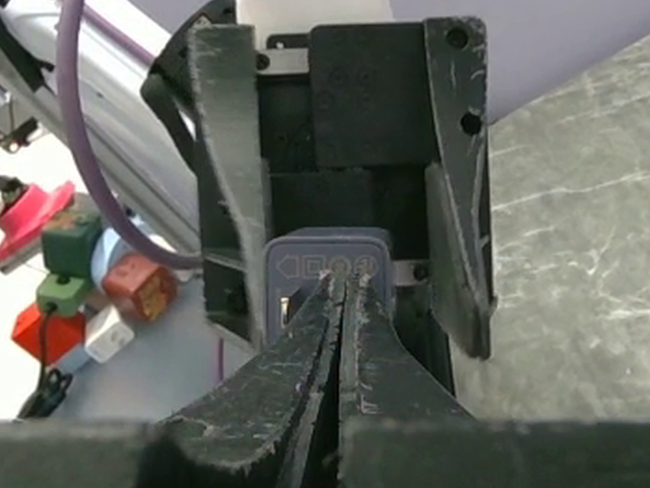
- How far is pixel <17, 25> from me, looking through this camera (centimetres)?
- ~43.8 centimetres
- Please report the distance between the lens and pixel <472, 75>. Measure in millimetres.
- ~237 millimetres
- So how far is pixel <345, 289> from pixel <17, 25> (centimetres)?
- ~38.0 centimetres
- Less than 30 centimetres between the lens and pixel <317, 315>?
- yes
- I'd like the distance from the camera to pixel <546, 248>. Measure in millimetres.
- ~557 millimetres
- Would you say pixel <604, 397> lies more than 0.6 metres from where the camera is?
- no
